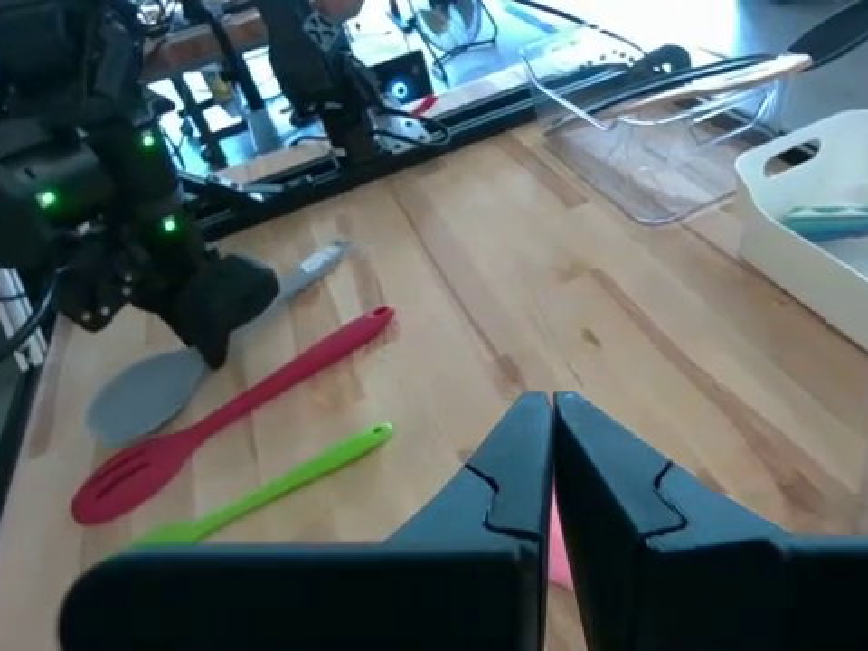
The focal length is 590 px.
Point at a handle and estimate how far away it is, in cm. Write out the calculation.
Location: (357, 333)
Opposite edges: (191, 435), (393, 311)
Span in pixels = sqrt((393 - 191)^2 + (435 - 311)^2) = 237 px
True span ≈ 18.2 cm
Depth = focal length * true span / span in pixels = 590 * 18.2 / 237 = 45.3 cm
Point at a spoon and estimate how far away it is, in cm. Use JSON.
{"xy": [132, 476], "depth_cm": 42.5}
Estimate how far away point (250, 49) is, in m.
1.54
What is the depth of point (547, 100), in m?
0.70
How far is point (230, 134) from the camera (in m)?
2.57
